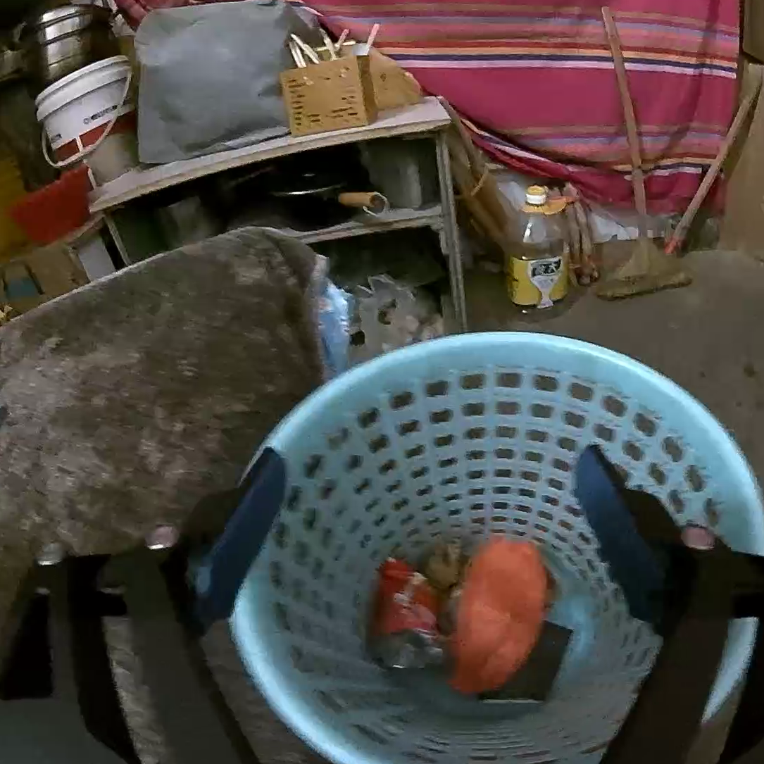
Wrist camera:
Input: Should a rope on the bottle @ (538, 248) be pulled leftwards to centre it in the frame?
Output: yes
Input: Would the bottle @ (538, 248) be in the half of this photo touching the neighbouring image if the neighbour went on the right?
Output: yes
